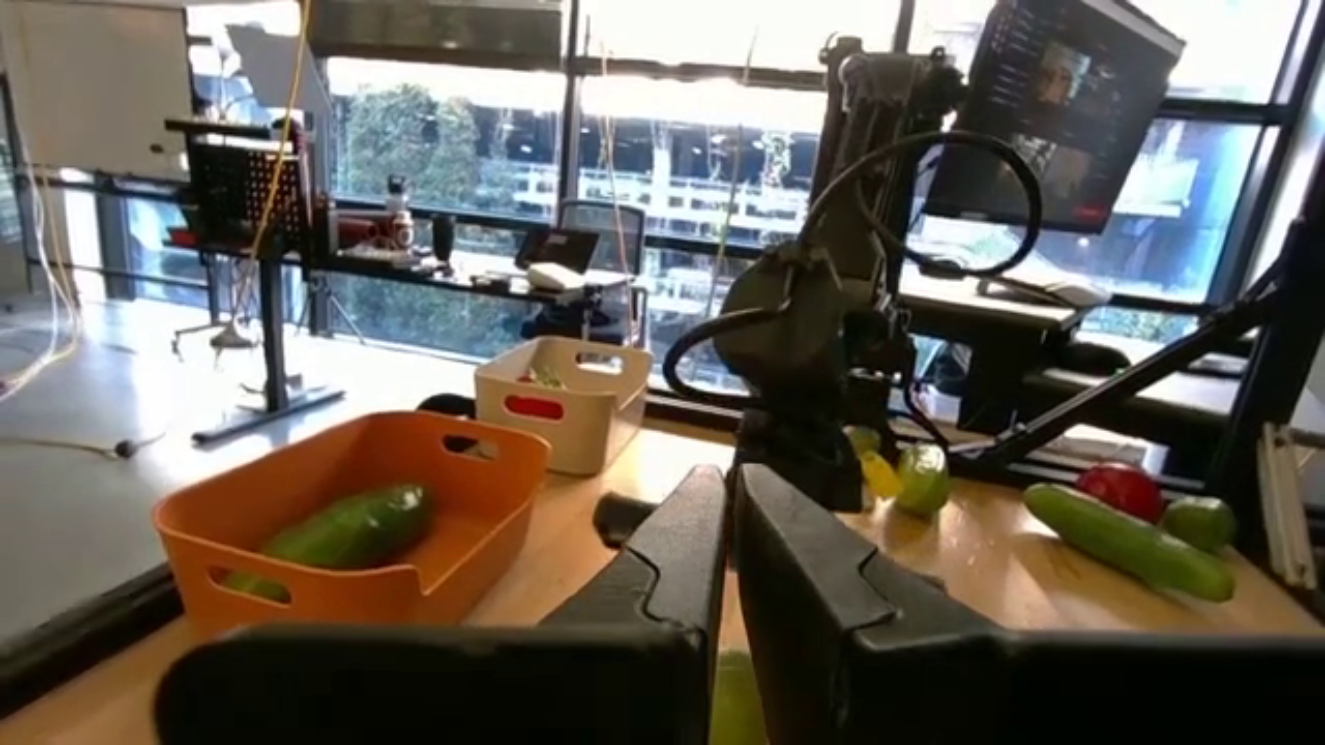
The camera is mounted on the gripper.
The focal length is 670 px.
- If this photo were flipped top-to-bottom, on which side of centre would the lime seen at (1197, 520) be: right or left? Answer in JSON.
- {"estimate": "right"}
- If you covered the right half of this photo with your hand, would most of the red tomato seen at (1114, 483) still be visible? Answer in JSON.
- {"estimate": "no"}
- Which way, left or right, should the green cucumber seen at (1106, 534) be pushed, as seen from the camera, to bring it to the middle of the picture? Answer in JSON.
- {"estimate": "left"}
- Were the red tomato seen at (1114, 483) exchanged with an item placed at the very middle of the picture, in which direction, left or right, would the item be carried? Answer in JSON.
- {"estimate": "right"}
